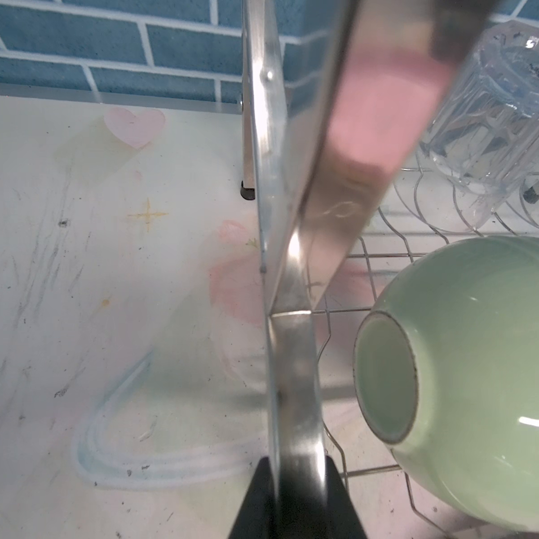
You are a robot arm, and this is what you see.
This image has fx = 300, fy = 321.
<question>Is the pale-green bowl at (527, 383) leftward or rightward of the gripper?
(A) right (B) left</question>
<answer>A</answer>
